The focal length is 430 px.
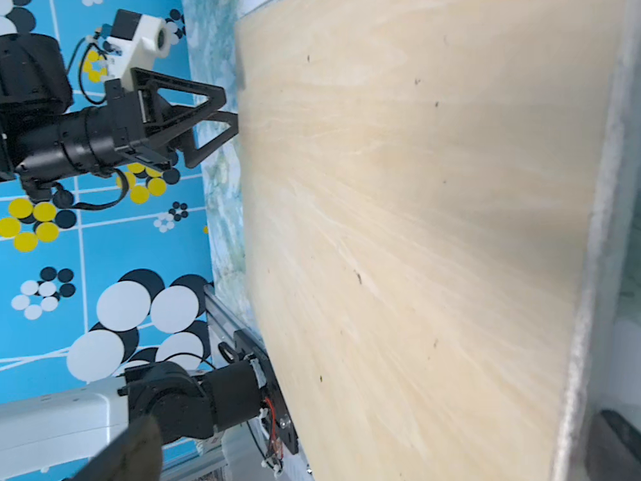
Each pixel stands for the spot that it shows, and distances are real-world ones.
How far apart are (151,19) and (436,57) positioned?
380mm

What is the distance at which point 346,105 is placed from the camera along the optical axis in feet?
0.698

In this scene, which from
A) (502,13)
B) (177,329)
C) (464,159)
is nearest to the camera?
(502,13)

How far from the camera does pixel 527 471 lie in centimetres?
12.2

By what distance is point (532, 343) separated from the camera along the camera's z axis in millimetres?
115

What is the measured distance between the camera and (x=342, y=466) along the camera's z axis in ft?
0.908

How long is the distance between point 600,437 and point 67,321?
2.538 feet

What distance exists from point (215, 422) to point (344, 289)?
329 mm

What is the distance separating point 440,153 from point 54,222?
70.0 cm

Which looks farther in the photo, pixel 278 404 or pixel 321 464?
pixel 278 404

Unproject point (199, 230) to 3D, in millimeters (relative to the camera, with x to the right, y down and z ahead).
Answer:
(-206, -21, 781)

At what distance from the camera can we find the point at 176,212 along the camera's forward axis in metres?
0.759

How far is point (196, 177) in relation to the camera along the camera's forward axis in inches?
30.12

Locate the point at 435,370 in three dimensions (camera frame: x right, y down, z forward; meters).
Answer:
(0.043, 0.044, 0.160)

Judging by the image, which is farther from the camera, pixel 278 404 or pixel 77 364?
pixel 77 364

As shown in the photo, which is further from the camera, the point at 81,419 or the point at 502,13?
the point at 81,419

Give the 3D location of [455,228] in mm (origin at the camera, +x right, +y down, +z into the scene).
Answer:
(46, -4, 141)

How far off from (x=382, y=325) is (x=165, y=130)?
29.0 centimetres

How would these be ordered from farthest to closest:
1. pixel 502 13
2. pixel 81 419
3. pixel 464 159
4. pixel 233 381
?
pixel 233 381 → pixel 81 419 → pixel 464 159 → pixel 502 13

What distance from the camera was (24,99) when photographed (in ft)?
1.243

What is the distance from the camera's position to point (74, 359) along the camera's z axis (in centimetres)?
73.2

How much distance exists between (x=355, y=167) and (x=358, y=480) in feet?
0.534

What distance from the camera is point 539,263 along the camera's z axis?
0.361 feet
